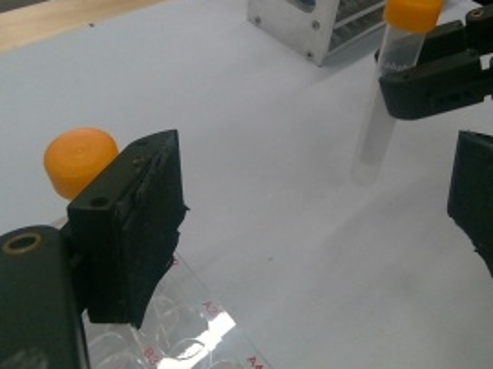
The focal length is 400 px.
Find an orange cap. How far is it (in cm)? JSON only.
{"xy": [75, 158], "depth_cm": 11.5}
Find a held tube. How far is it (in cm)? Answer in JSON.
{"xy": [398, 68], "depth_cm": 17.0}
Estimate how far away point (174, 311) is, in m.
0.139
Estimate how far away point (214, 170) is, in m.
0.270
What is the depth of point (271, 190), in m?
0.264
